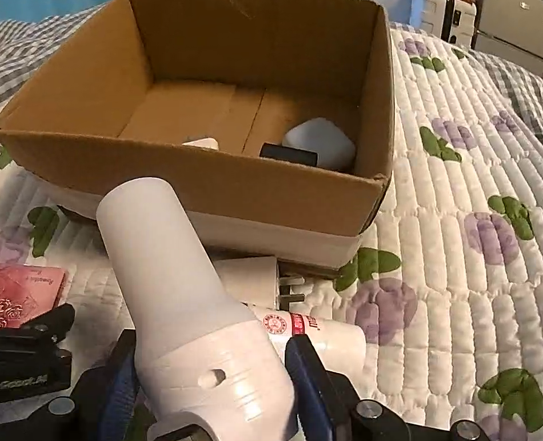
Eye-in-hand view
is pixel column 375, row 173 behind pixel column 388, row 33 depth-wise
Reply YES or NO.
NO
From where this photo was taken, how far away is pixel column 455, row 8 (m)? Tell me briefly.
Roughly 1.21 metres.
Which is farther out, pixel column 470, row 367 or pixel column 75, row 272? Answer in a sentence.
It's pixel column 75, row 272.
